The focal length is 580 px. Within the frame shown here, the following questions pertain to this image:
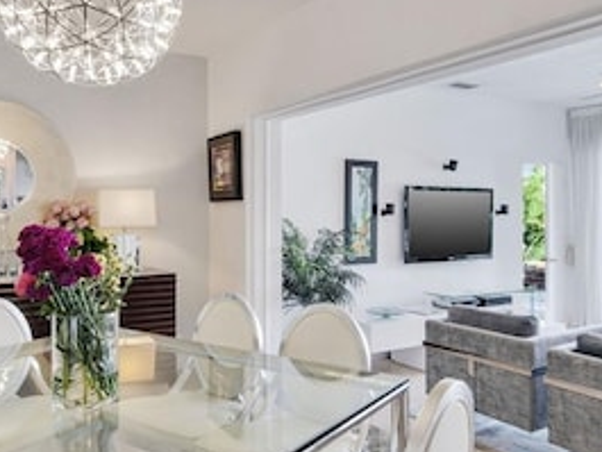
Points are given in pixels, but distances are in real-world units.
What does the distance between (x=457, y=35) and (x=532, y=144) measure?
496 centimetres

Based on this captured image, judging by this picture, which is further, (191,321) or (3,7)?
(191,321)

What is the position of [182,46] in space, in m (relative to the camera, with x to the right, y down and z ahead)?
(-0.90, -1.37, 4.62)

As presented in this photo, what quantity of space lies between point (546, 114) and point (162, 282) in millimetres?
5356

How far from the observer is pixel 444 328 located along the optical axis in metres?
3.70

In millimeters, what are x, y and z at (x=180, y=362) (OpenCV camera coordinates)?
(-523, 604, 2536)

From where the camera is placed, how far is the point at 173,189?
4.79m

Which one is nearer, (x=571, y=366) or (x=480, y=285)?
(x=571, y=366)

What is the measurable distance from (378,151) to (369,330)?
1.84 metres

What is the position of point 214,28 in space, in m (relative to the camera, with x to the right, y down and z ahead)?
(-0.60, -1.36, 4.19)

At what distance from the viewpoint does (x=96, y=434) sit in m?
1.78

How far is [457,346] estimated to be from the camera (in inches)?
141

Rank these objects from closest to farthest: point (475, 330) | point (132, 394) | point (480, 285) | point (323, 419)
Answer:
point (323, 419)
point (132, 394)
point (475, 330)
point (480, 285)

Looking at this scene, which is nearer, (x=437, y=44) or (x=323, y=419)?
(x=323, y=419)

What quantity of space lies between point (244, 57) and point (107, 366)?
3028 mm

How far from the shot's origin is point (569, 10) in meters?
2.18

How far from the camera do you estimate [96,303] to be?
188 cm

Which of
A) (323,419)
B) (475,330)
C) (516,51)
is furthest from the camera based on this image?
(475,330)

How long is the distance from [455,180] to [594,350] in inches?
151

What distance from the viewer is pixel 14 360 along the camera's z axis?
2545 millimetres

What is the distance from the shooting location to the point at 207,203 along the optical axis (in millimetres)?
4929

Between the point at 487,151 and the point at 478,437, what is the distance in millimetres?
4026

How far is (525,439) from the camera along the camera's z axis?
3505 millimetres
